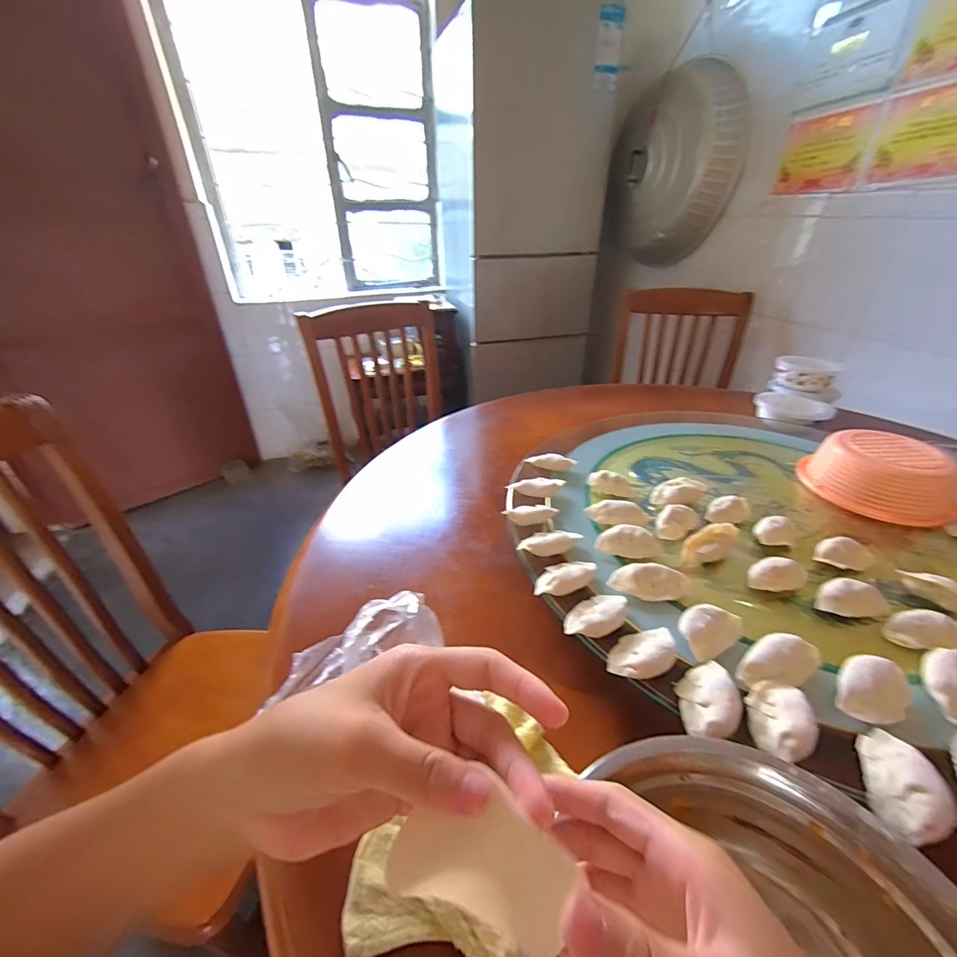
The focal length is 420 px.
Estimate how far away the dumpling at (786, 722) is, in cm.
32.1
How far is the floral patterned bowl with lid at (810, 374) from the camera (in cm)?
88.5
